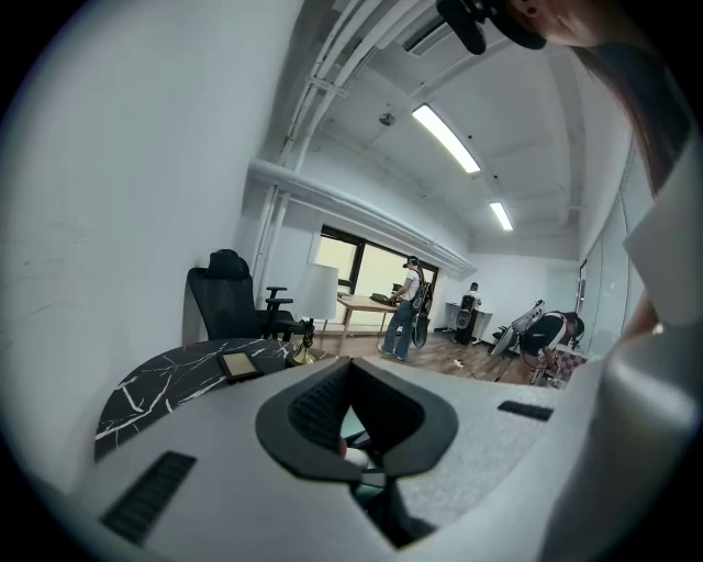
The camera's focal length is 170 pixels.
The estimated depth of the surface at (236, 242) from the camera is 186 cm.
A straight line from the surface at (419, 221) to the surface at (364, 346) would be 274 cm long.
The surface at (499, 231) is at a depth of 375 cm.
Relative to the camera, the surface at (419, 221) sits at a depth of 328 cm.
The actual distance between the surface at (236, 242) and the surface at (499, 231) is close to 618 cm.
